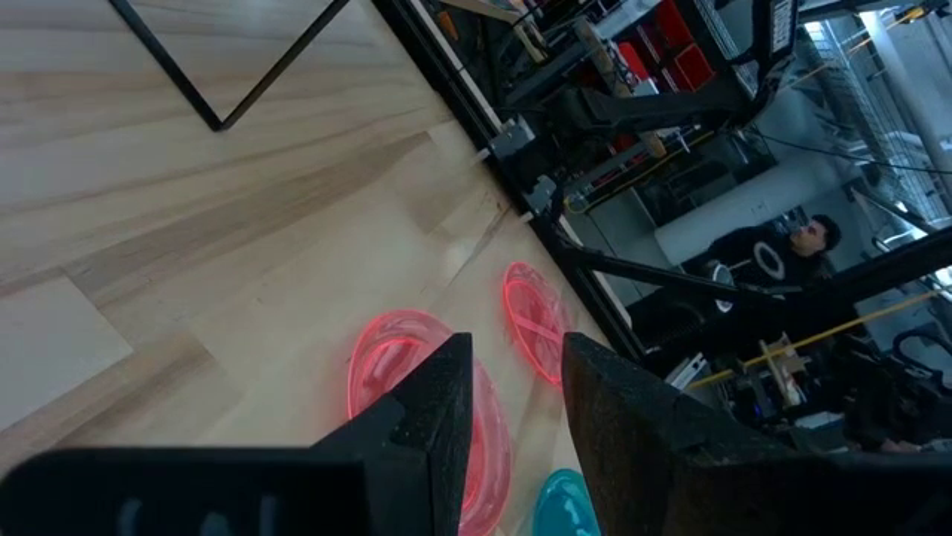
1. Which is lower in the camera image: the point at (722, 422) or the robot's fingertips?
The point at (722, 422)
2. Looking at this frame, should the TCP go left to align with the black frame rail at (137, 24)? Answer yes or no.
Yes
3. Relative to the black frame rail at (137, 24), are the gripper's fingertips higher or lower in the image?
Lower
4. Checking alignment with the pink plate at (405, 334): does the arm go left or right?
Left
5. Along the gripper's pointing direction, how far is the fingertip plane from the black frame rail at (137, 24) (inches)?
Approx. 9.1 inches
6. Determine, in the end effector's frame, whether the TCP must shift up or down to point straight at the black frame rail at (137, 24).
Up
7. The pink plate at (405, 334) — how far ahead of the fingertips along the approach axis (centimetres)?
Approx. 22.6 centimetres
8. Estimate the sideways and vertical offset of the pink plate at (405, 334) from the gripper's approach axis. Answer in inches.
Left by 2.6 inches, down by 4.3 inches
